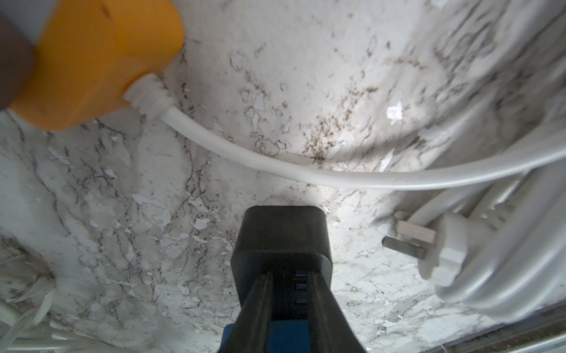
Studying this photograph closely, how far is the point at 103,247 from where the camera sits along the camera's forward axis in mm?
144

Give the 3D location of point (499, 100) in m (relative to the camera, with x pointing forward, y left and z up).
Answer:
(0.079, -0.086, 0.028)

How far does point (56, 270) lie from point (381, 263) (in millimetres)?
258

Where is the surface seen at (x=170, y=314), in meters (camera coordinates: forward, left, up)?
(0.195, 0.113, -0.129)

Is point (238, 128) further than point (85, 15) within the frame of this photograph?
Yes

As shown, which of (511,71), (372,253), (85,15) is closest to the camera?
(85,15)

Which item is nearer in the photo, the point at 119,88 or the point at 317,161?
the point at 119,88

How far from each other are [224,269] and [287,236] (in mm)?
84

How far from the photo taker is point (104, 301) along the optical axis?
189 millimetres

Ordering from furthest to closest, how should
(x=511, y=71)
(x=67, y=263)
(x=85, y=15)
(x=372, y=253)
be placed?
(x=67, y=263) → (x=372, y=253) → (x=511, y=71) → (x=85, y=15)

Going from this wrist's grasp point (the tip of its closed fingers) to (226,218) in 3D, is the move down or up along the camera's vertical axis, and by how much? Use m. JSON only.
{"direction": "up", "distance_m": 0.026}

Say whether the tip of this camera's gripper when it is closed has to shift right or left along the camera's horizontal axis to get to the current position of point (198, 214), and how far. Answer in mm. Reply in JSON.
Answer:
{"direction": "left", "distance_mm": 53}

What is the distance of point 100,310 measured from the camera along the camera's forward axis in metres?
0.199

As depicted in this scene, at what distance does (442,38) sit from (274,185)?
8.7cm

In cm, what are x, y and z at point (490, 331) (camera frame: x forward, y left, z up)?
(19.6, -20.5, -14.6)

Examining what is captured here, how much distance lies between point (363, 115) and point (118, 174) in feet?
0.424

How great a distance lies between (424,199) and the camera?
4.16 inches

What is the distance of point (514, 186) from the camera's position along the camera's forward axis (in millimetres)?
84

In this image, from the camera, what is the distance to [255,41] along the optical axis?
0.239 ft

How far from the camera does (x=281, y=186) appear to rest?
107 mm

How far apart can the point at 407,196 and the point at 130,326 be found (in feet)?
0.973

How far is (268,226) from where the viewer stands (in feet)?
0.327

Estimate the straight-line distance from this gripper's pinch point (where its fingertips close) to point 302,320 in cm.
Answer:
2.2

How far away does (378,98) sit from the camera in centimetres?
8.1

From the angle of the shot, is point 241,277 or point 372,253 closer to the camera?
point 241,277

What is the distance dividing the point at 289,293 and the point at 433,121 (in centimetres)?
9.8

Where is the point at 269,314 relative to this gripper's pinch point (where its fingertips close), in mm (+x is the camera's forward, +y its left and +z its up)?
(-10, 7, -6)
